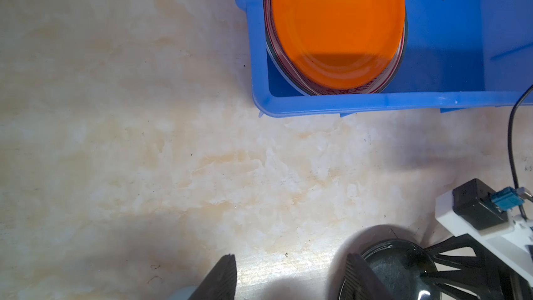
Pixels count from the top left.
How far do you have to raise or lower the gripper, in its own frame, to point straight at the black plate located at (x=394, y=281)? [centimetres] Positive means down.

+19

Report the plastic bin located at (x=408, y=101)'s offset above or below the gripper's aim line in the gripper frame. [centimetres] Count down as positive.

-4

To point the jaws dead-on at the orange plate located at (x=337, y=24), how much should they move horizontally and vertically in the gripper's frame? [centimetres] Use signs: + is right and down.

+6, -10

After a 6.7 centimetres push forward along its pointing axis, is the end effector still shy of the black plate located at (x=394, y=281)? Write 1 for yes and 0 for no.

1

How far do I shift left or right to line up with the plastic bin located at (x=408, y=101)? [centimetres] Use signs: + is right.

+10

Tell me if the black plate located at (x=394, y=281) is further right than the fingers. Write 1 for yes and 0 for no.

1

